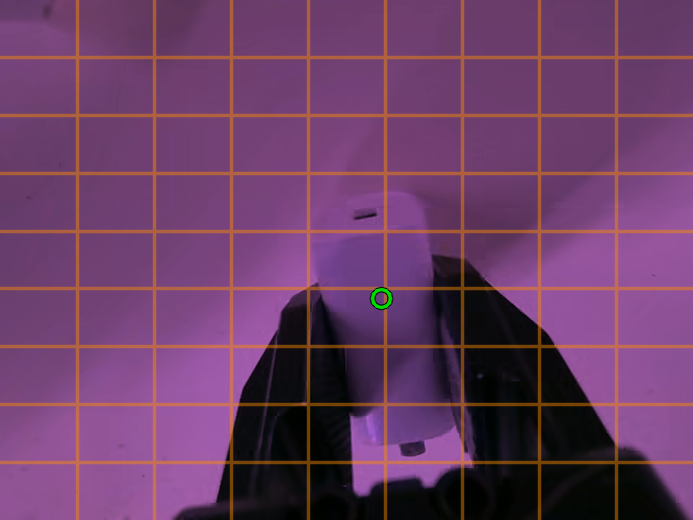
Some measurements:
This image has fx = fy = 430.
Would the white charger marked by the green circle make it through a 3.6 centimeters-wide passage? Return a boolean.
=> True
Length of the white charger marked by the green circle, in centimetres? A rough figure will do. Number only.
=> 5
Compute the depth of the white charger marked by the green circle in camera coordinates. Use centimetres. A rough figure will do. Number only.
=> 8
